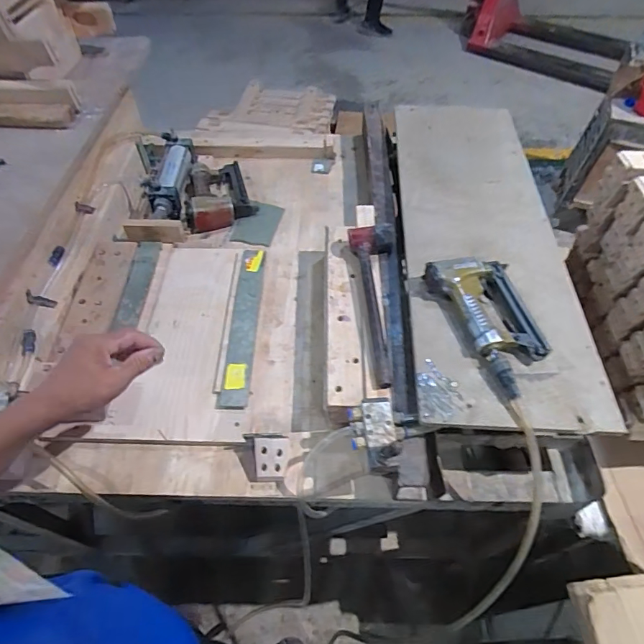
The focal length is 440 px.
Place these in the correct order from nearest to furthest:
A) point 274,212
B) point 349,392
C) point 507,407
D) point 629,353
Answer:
point 507,407, point 349,392, point 629,353, point 274,212

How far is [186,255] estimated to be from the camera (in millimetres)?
1011

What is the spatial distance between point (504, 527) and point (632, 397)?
458mm

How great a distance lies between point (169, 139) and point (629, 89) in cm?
173.1

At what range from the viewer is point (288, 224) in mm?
1072

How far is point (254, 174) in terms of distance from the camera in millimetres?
1203

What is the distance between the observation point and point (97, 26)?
1384mm

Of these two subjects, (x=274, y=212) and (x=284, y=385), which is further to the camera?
(x=274, y=212)

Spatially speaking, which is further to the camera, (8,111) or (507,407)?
(8,111)

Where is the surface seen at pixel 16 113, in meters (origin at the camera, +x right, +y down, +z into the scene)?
(-0.782, -0.534, 1.138)

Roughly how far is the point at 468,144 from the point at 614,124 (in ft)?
3.750

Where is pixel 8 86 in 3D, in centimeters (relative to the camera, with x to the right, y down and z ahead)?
(-79.9, -60.1, 113.6)

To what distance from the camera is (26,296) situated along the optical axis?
31.59 inches

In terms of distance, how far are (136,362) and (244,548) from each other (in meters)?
0.764

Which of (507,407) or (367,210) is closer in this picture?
(507,407)

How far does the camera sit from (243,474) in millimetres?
703

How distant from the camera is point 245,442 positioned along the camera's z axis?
0.721m

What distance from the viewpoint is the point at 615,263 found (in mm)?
828

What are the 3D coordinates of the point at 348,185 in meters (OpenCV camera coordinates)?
(0.068, -0.351, 1.146)

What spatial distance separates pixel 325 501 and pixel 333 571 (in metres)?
0.793

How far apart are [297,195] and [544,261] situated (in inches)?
24.53

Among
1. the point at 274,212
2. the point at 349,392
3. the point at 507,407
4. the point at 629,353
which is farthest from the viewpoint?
the point at 274,212

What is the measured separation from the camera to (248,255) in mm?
959
